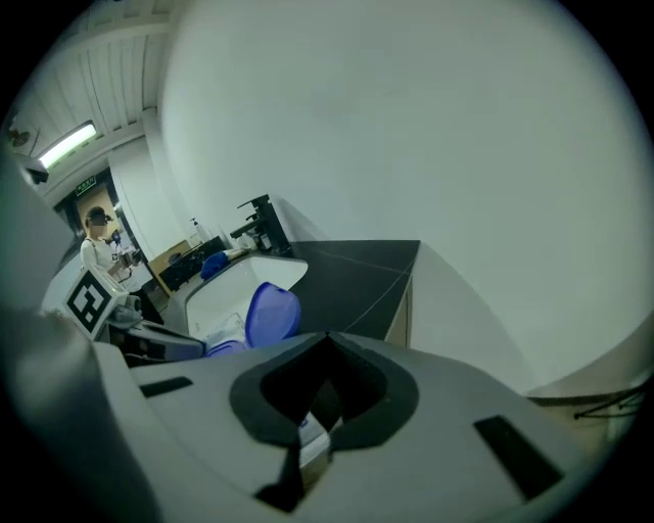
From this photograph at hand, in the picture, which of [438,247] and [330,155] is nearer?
[438,247]

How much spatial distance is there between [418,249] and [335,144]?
0.812 ft

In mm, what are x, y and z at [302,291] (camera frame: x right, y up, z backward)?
(-41, -53, -253)

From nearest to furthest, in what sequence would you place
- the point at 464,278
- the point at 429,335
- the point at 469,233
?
the point at 469,233 → the point at 464,278 → the point at 429,335

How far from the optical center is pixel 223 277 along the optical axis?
1.735 feet

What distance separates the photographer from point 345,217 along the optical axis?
33.9 cm

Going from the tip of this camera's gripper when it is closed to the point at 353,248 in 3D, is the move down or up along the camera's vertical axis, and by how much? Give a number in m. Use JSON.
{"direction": "up", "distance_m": 0.077}

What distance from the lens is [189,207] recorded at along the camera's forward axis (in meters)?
1.306

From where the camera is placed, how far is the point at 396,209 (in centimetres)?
26.1

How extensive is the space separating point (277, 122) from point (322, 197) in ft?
0.732

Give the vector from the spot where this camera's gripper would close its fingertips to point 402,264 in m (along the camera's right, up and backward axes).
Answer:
(0.122, 0.047, -0.119)

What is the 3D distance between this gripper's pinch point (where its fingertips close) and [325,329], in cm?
7.0

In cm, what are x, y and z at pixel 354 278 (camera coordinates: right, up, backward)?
(4.1, -2.9, -23.8)

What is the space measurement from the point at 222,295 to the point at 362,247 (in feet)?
1.690

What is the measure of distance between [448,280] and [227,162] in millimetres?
814

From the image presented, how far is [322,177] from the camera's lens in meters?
0.315

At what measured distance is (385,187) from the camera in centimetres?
25.1

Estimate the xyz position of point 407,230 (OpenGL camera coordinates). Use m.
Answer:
(0.149, 0.056, -0.269)

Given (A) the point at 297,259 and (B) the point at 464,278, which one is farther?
(A) the point at 297,259

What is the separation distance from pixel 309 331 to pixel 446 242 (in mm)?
265

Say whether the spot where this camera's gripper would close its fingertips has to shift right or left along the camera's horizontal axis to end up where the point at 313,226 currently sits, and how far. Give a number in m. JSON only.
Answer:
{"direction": "left", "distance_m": 0.033}

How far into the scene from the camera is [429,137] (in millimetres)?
165

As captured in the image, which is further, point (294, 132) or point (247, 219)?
point (247, 219)

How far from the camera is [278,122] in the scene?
288mm

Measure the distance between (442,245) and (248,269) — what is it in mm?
630

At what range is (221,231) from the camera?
3.042 feet

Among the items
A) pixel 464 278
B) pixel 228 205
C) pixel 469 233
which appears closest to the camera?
pixel 469 233
